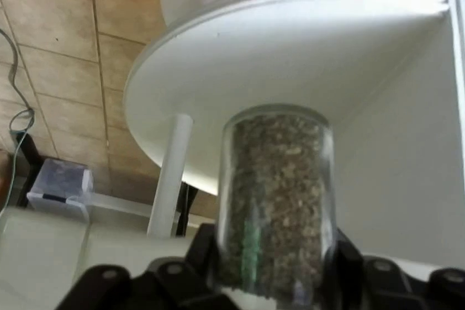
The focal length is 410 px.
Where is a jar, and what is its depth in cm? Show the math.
Location: (275, 224)
Endpoints: (218, 216), (334, 218)
Apparent size = √((334 − 218)² + (218 − 216)²) = 116 px
Real size ≈ 4.1 cm
Depth = focal length × real size ÷ apparent size = 410 × 4.1 ÷ 116 = 14.5 cm
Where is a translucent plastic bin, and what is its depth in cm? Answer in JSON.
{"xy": [62, 189], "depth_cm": 242.9}
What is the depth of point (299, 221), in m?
0.135
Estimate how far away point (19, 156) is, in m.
2.540
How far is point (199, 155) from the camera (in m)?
0.692
